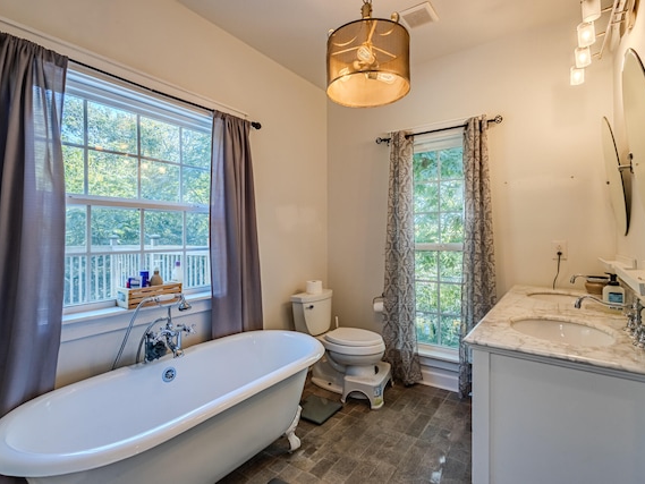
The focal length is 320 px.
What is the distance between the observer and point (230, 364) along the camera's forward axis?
2.13 m

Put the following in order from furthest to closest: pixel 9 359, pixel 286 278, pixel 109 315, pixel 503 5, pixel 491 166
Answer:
1. pixel 286 278
2. pixel 491 166
3. pixel 503 5
4. pixel 109 315
5. pixel 9 359

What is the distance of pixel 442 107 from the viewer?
2.66 m

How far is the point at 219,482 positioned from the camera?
5.61ft

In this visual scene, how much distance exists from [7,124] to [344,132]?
2.46 m

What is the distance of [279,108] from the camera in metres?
2.82

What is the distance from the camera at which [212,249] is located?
2166mm

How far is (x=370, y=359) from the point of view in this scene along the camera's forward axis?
7.96ft

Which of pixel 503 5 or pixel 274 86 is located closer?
pixel 503 5

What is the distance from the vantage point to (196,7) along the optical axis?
211cm

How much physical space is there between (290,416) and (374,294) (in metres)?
1.47

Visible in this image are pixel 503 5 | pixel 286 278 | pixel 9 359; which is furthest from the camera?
pixel 286 278

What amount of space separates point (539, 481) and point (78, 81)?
108 inches

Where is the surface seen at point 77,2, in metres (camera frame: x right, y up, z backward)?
(-1.23, 1.21, -1.66)

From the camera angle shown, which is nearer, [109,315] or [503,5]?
[109,315]

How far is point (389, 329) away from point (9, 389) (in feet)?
7.75

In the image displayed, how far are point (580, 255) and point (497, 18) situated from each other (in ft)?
5.69

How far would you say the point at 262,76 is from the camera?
266 cm

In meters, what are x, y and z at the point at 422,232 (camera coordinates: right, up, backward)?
(0.90, 0.08, -2.83)

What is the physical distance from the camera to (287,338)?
2.27 metres

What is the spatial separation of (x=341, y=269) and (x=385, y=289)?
598mm

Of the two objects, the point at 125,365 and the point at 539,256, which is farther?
the point at 539,256

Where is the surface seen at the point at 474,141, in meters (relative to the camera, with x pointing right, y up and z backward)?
(1.15, 0.76, -2.38)
